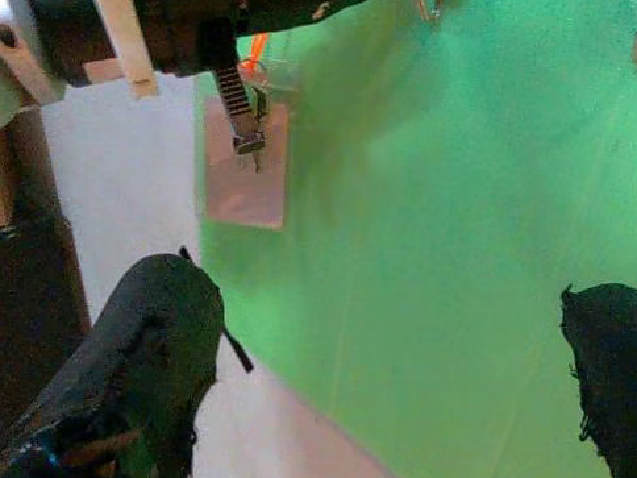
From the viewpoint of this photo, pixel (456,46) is 9.6 in away.
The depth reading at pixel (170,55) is 7.7 in.
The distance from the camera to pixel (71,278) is 29.2 in.
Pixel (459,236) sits 10.7 in from the camera.
